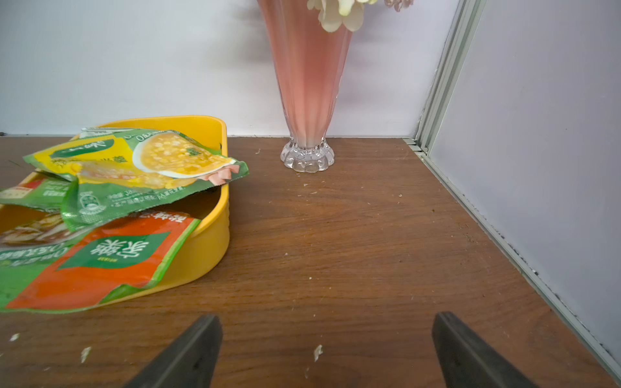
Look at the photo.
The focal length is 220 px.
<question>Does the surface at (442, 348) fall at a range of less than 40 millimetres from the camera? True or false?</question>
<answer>False.</answer>
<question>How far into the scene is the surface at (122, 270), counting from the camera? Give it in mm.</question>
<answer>147 millimetres.</answer>
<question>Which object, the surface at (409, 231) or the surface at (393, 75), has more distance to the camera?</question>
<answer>The surface at (393, 75).</answer>
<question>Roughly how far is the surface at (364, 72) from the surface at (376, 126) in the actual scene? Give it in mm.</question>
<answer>116 millimetres.</answer>
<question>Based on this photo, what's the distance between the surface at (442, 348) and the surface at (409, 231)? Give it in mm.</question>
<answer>211 millimetres.</answer>
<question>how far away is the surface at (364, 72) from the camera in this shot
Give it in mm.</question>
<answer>424 millimetres.</answer>
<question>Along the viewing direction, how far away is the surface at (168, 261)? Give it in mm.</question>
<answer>154 millimetres.</answer>
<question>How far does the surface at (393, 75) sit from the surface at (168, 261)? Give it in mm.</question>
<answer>468 millimetres.</answer>
